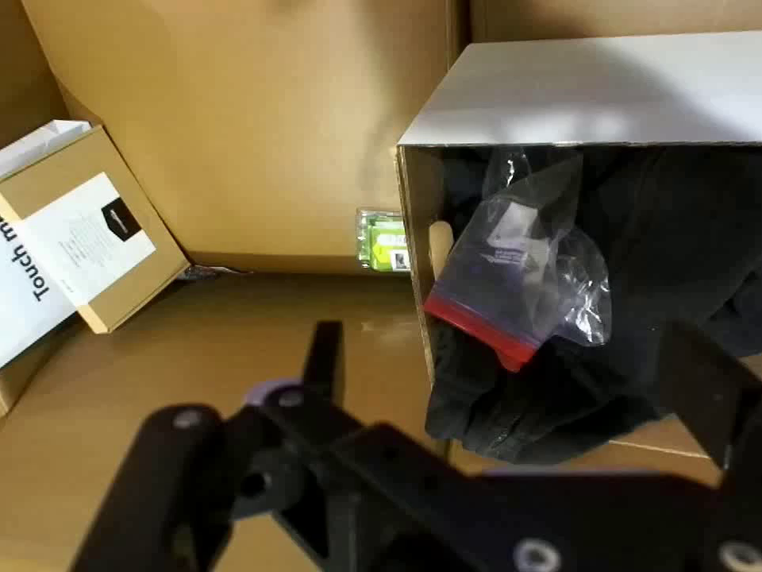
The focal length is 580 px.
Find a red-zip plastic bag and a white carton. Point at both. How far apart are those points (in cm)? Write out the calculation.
Red-zip plastic bag: at (505, 266), depth: about 44.0 cm
White carton: at (647, 90), depth: about 47.1 cm
Offset across the image: about 18.7 cm
Depth offset = 47.1 - 44.0 = 3.1 cm
Distance = sqrt(offset across the image^2 + depth offset^2) = sqrt(18.7^2 + 3.1^2) = 19.0 cm
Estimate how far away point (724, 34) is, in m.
0.56
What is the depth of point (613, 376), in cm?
57.5
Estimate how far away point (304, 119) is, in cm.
72.4
